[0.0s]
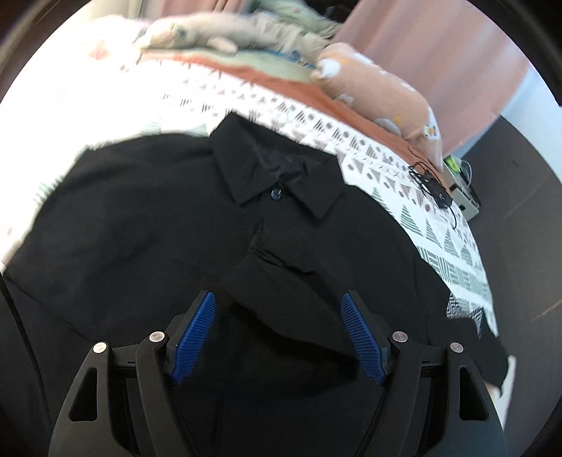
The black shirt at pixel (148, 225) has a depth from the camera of 176 millimeters.
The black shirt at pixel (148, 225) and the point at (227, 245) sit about 77 millimeters from each other.
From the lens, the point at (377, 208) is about 363 millimeters away.
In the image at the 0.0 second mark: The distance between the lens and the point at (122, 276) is 144 millimeters.
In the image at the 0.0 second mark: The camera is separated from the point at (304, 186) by 292 millimeters.
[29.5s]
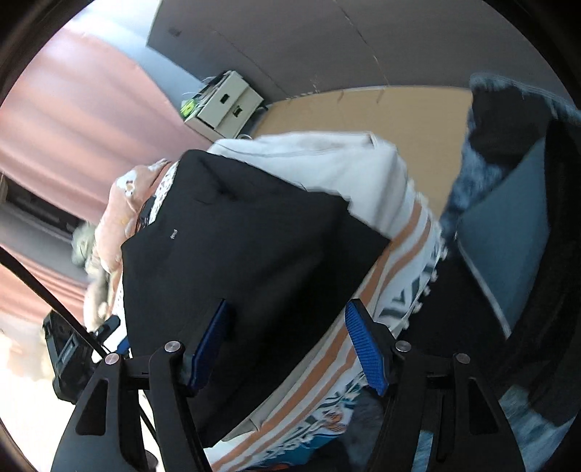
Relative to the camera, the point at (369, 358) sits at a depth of 87 millimeters.
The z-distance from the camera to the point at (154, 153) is 1397 millimeters.
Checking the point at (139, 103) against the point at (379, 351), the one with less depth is the point at (379, 351).
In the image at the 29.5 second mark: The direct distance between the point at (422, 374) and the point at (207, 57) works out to 1955 millimeters.
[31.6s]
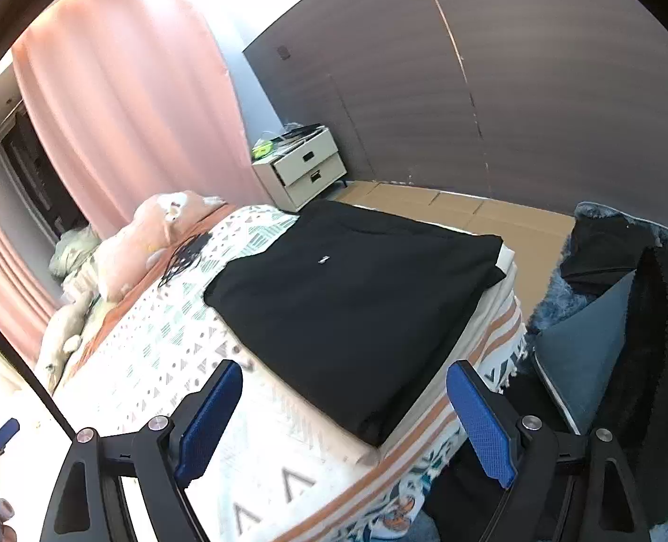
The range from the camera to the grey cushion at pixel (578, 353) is 479 millimeters.
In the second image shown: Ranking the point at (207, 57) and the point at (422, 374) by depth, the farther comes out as the point at (207, 57).
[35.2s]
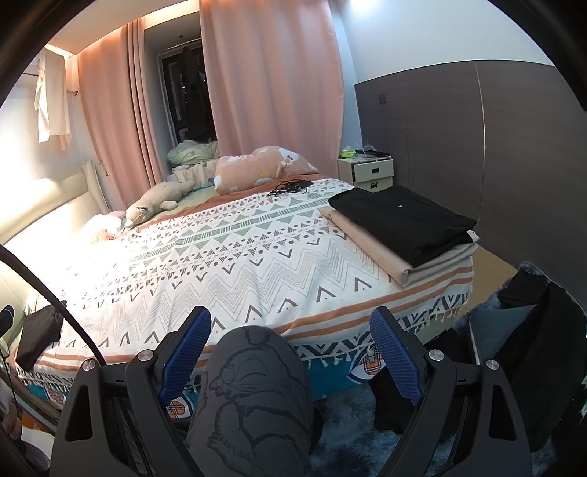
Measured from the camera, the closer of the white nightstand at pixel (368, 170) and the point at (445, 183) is the point at (445, 183).
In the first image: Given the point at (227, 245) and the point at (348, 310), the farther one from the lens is the point at (227, 245).
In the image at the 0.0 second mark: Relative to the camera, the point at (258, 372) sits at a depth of 152 millimeters.
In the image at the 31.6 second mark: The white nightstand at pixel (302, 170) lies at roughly 1644 millimeters from the camera.
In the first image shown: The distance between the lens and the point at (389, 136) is 662 millimeters.
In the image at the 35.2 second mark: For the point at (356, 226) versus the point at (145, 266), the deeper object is the point at (145, 266).
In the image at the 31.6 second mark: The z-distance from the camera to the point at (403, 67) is 1068 millimeters.
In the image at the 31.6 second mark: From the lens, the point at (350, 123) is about 1575 millimeters away.
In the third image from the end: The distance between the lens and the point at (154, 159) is 1417 millimeters.
